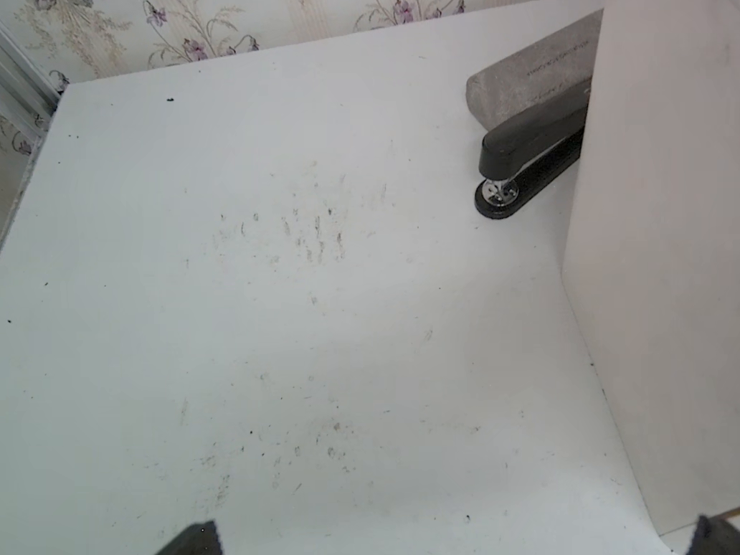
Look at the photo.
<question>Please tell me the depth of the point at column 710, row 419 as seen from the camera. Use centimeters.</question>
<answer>About 15.7 cm</answer>
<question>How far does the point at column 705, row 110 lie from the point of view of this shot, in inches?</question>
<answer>About 4.8 in</answer>
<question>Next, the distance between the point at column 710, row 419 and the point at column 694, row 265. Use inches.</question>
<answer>About 2.2 in</answer>
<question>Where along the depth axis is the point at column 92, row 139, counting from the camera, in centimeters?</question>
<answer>About 53.3 cm</answer>
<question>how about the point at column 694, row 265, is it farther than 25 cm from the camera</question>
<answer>No</answer>
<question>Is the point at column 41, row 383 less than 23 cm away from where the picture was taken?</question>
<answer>No</answer>
